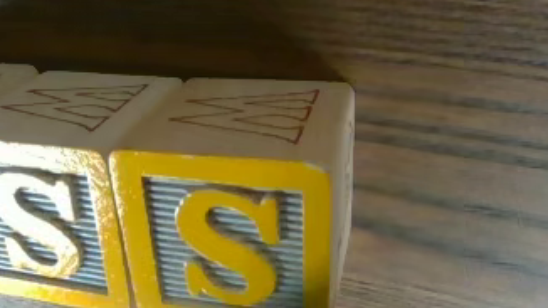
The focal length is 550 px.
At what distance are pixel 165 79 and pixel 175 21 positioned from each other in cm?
1.1

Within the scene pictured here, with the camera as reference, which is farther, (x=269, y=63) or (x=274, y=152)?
(x=269, y=63)

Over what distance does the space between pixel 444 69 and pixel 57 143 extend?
61 millimetres

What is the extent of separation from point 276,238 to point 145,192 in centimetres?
1.9

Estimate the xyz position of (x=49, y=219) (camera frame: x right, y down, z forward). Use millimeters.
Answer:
(-34, 10, 82)

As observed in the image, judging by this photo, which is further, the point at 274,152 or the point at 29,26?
the point at 29,26

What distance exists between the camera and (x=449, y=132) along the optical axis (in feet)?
0.307

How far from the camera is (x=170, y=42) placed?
9.7cm

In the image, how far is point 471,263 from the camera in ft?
0.342

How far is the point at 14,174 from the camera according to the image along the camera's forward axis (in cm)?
7.9

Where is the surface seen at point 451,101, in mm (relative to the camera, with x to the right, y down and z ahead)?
(29, -9, 91)

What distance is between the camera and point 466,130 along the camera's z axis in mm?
93

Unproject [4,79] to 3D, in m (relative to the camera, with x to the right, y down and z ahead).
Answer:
(-0.050, -0.014, 0.098)

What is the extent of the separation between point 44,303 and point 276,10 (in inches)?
3.86

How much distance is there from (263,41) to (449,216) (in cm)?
4.6

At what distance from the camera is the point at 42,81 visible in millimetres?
97

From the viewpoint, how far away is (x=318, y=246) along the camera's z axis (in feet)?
0.240

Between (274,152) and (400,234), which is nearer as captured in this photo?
(274,152)

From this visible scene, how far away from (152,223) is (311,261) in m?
0.023

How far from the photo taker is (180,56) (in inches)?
3.86

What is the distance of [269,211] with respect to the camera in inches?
2.82
